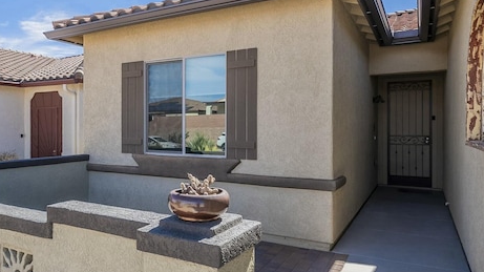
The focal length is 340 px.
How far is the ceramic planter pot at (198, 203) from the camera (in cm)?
206.2
